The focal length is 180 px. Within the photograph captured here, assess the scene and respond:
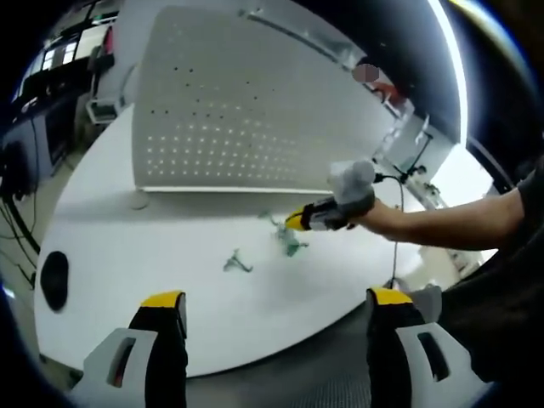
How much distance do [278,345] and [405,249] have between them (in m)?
0.648

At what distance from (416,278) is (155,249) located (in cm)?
78.4

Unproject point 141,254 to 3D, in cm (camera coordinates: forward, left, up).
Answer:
(23.2, 21.9, -7.6)

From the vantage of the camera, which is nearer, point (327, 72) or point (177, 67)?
point (177, 67)

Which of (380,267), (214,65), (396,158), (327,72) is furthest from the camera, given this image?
(396,158)

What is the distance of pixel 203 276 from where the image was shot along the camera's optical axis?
25.8 cm

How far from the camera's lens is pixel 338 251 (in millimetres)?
429

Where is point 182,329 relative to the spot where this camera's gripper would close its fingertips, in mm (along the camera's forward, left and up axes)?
(-55, 46, -13)

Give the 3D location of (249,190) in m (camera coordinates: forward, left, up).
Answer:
(0.466, 0.065, 0.045)

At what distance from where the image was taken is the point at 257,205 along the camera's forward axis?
0.438 metres

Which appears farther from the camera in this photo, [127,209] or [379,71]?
[379,71]

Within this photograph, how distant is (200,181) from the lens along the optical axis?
377mm

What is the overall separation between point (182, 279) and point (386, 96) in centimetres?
481.5

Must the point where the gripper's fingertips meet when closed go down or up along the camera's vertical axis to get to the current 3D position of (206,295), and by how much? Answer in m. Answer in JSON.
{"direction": "down", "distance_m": 0.082}

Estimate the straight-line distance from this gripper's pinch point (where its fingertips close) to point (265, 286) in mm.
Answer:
186

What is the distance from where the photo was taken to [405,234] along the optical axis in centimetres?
24.0

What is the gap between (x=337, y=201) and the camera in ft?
0.880

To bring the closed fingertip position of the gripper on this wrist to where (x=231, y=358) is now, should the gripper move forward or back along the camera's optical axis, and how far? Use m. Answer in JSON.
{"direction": "forward", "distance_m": 0.055}

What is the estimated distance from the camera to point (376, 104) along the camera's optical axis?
408mm

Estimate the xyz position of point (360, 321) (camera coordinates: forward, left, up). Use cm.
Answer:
(28.9, -17.8, -23.5)

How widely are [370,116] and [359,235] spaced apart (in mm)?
370

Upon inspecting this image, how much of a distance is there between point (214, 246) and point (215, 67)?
0.312 m

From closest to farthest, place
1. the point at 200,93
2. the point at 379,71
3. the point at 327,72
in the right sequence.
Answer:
the point at 200,93 < the point at 327,72 < the point at 379,71

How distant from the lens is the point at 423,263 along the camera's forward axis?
1.885ft

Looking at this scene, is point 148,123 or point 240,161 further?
point 240,161

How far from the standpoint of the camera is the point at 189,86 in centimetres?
22.3

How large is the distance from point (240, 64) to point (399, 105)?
202.09 inches
